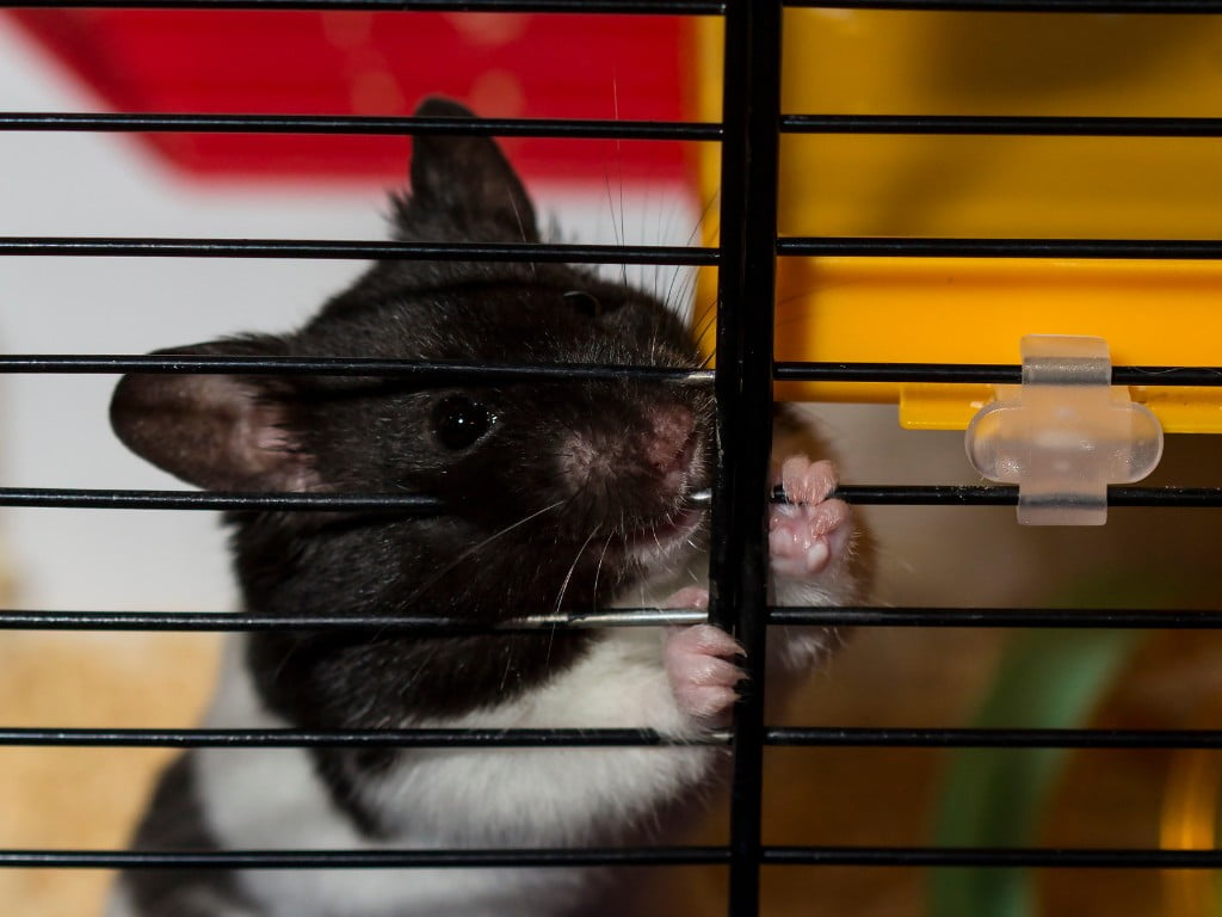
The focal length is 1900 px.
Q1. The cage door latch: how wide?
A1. 0.016 meters.

